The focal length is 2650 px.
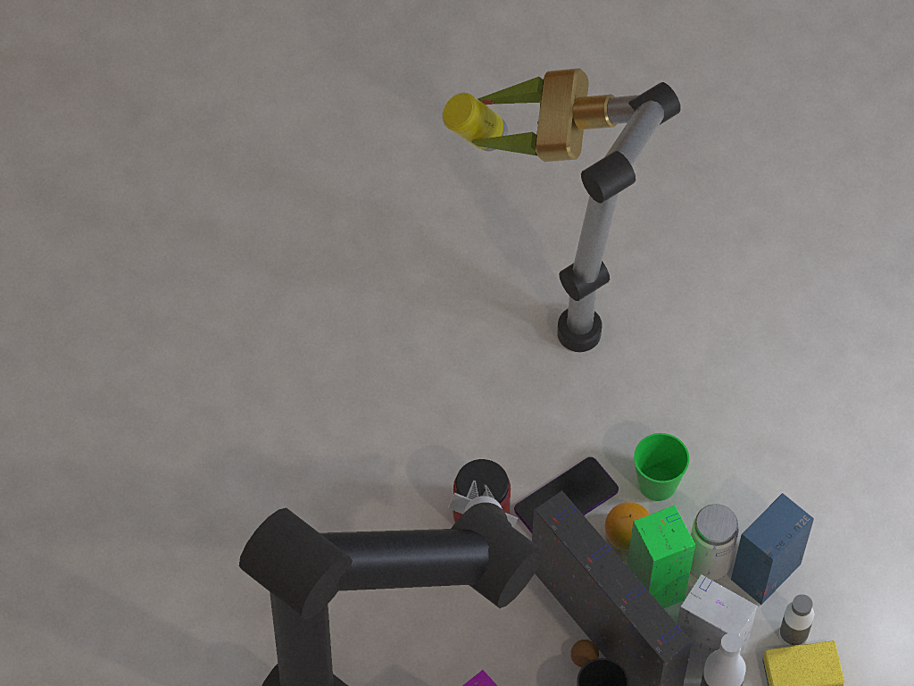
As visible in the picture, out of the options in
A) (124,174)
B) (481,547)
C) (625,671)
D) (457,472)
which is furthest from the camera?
(124,174)

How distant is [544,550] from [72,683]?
29.20 inches

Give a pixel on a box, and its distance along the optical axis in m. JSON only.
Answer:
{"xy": [714, 617], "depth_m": 3.889}

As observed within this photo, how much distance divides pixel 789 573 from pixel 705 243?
2.013ft

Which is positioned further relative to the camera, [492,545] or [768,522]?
[768,522]

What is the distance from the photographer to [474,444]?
13.792ft

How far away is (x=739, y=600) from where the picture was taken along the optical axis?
390.3 centimetres

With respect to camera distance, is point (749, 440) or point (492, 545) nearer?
point (492, 545)

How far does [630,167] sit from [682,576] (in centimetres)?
63.0

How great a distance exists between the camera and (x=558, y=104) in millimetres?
4089

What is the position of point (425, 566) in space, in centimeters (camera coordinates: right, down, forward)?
(-4.3, 30.1, 356.1)

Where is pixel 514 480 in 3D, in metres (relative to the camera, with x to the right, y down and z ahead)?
(0.091, 0.216, 4.173)

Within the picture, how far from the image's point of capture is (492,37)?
15.064 ft

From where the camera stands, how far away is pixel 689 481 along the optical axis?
4.174 m

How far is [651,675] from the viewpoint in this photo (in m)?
3.886

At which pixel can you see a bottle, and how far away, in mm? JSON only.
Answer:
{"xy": [725, 664], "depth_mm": 3823}

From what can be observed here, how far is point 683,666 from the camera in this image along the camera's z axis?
3.884 metres

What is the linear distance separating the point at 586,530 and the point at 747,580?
0.303 meters

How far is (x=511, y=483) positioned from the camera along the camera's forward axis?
4170mm
